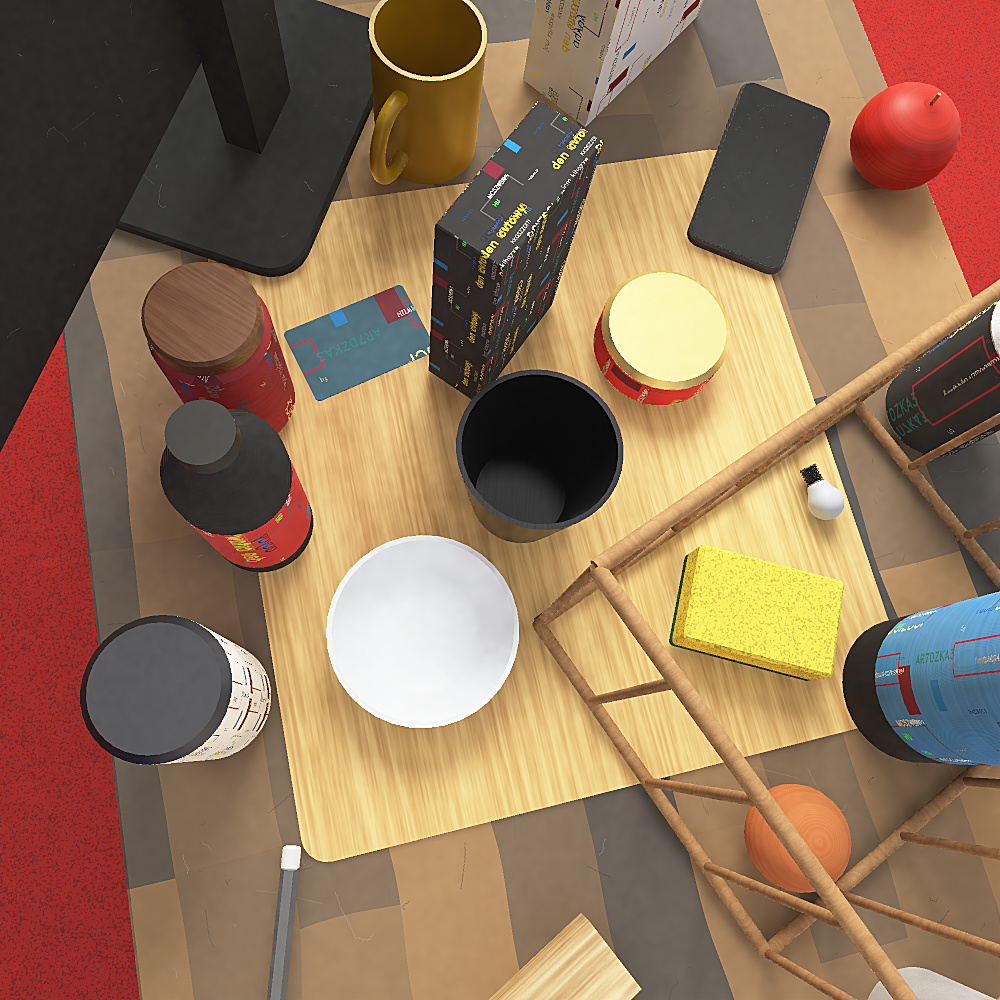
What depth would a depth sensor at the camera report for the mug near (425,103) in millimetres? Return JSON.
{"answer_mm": 530}

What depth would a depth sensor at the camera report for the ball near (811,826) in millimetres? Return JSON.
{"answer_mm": 461}

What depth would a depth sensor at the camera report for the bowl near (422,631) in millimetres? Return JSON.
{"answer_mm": 519}

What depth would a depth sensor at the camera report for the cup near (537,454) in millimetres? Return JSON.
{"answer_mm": 557}

